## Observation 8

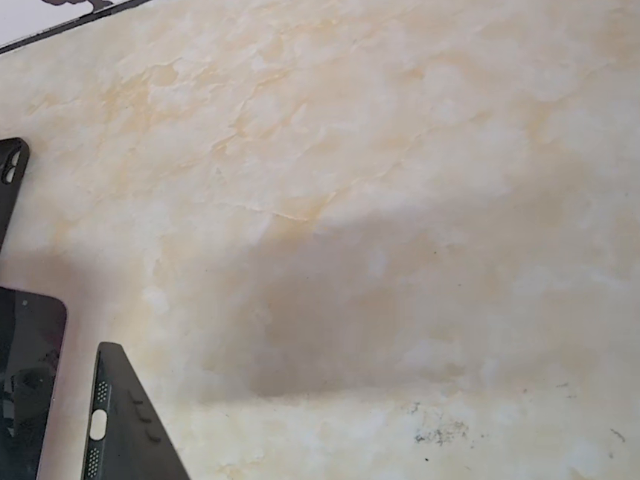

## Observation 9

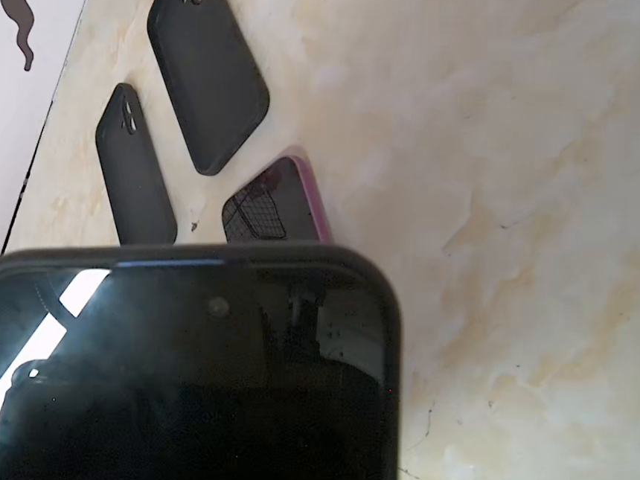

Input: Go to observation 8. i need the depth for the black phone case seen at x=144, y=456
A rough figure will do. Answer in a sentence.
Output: The depth is 94 mm.
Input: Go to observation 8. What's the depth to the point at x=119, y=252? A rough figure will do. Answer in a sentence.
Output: Its depth is about 364 mm.
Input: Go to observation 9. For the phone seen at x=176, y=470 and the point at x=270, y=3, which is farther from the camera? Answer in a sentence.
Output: The point at x=270, y=3 sits farther back.
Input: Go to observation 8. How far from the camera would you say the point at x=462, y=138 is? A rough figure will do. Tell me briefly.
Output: About 373 mm.
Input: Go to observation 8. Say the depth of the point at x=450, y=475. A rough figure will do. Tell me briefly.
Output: Maybe 281 mm.
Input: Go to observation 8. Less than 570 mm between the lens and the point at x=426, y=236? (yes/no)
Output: yes
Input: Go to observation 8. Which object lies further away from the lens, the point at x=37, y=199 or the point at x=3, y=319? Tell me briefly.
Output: Probably the point at x=37, y=199.
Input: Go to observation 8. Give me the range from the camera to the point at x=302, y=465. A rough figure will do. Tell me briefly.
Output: 287 mm from the camera.
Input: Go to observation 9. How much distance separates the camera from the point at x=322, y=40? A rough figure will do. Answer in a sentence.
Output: The camera is 290 mm from the point at x=322, y=40.
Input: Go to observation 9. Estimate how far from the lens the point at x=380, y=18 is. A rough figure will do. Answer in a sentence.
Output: I'd say 268 mm.
